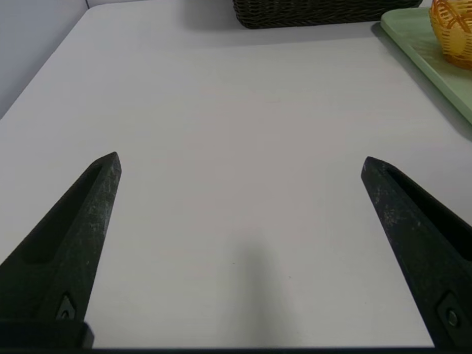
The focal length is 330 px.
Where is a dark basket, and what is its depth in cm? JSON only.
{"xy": [268, 8], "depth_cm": 40.7}
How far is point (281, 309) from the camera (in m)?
0.17
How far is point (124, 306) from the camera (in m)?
0.18
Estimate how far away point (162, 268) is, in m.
0.19
